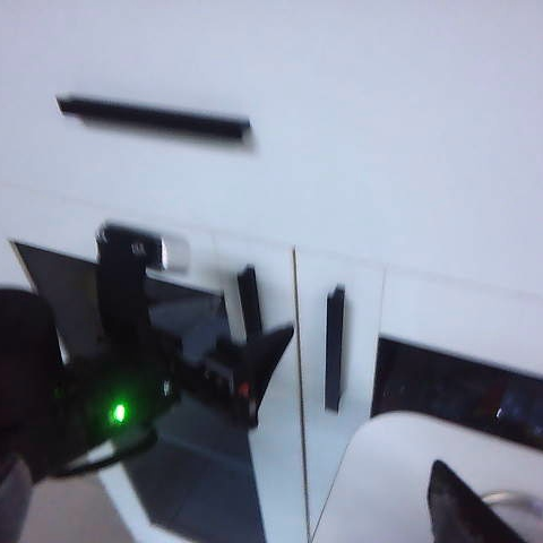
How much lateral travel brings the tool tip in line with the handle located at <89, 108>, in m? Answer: left by 0.126 metres
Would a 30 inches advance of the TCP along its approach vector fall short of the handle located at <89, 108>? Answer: nope
